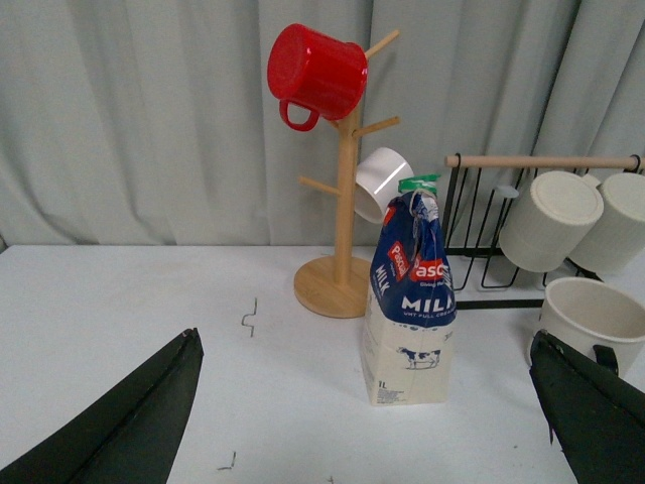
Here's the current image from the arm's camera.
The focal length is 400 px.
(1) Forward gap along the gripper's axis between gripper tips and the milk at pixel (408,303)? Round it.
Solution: around 17 cm
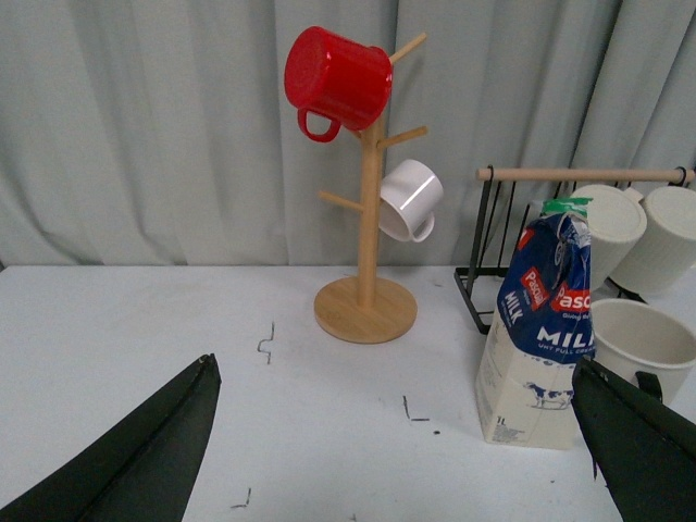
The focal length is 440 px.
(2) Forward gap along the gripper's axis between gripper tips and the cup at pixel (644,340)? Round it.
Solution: around 25 cm
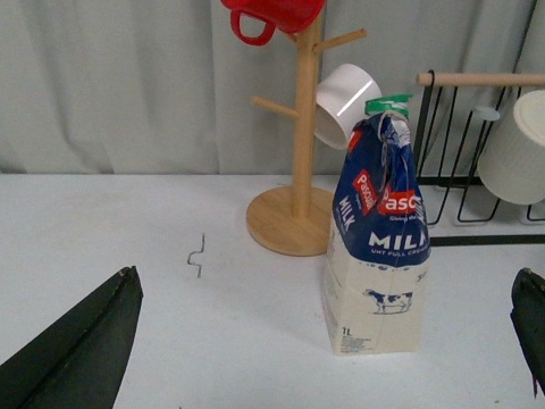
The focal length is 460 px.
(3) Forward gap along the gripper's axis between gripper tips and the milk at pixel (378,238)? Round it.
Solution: around 17 cm
